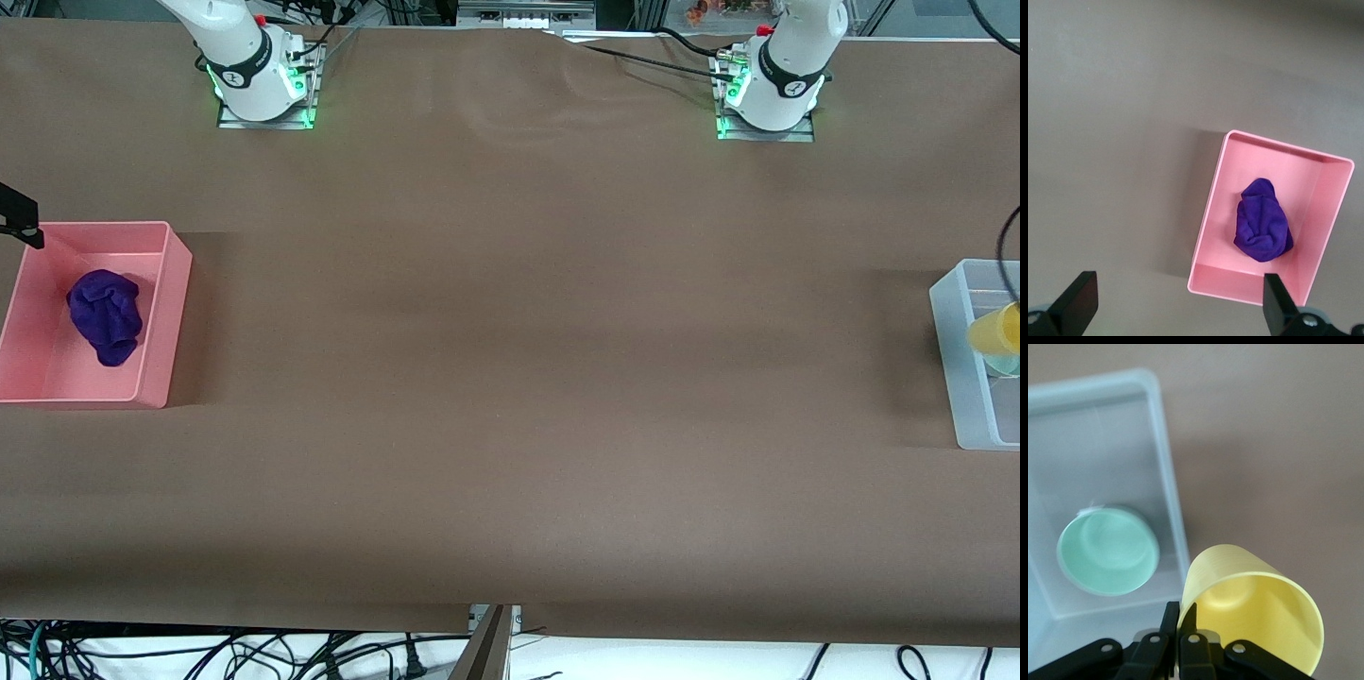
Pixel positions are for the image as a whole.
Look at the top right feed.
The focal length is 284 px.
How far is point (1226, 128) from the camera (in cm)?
58.8
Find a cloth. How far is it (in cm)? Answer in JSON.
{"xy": [1262, 223], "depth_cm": 58.3}
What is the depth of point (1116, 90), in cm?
56.1
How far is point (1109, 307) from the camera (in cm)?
66.1
